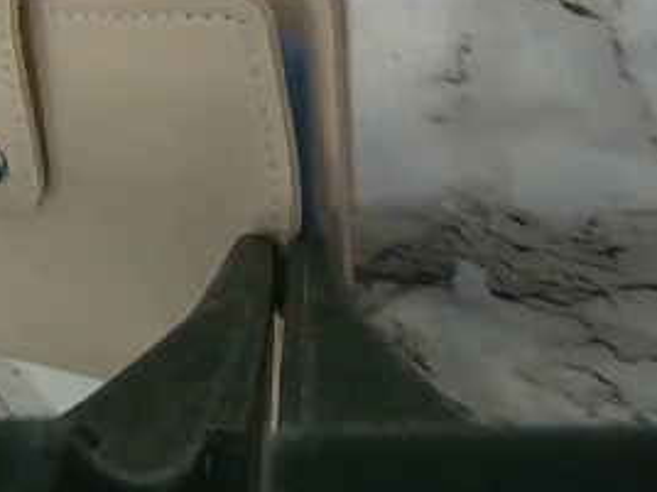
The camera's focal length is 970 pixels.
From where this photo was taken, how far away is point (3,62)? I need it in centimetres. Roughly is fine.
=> 14 cm
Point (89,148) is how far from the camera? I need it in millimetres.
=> 149 mm
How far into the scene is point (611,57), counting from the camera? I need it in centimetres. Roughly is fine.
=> 12 cm
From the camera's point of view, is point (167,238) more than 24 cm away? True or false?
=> false
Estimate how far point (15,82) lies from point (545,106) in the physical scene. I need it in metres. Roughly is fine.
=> 0.08 m
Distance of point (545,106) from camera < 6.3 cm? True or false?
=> false
